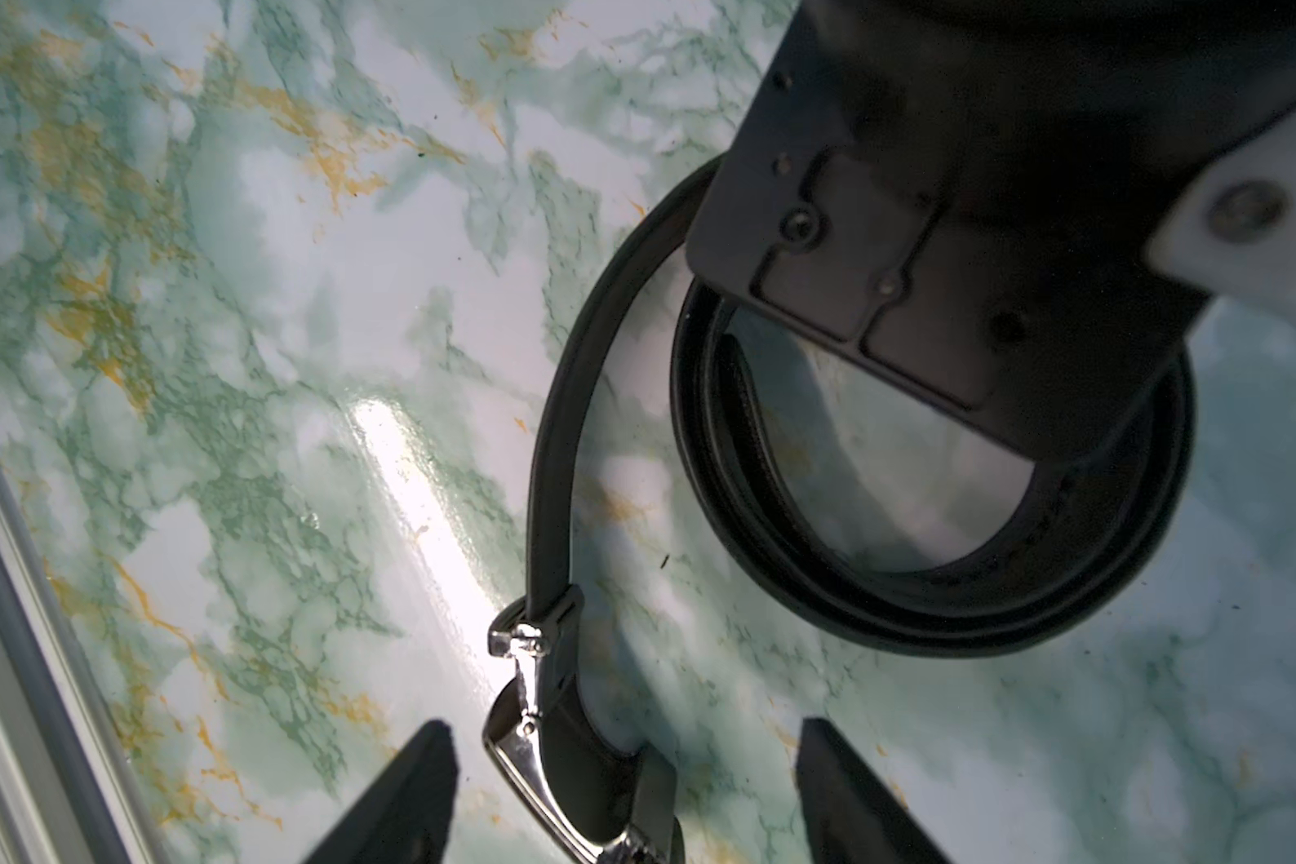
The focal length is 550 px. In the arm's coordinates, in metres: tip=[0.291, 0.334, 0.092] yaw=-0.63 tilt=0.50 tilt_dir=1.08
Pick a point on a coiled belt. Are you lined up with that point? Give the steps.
Coiled belt: at (934, 617)
Where the gripper would land: (628, 611)
Gap right in the image ≈ 0.079 m
Gap up in the image ≈ 0.009 m
Image right, in the arm's axes = (cos(yaw), sin(yaw)) = (cos(-0.63), sin(-0.63)) = (0.808, -0.589)
Image up, in the arm's axes = (-sin(yaw), cos(yaw)) = (0.589, 0.808)
Move = gap right * image right + gap up * image up = 0.079 * (0.808, -0.589) + 0.009 * (0.589, 0.808) = (0.069, -0.039) m
Goal = tip + move = (0.291, 0.334) + (0.069, -0.039) = (0.360, 0.295) m
Length of the move = sqrt(0.069^2 + (-0.039)^2) = 0.079 m
Lined up (within 0.02 m)? 0.079 >= 0.02, so no
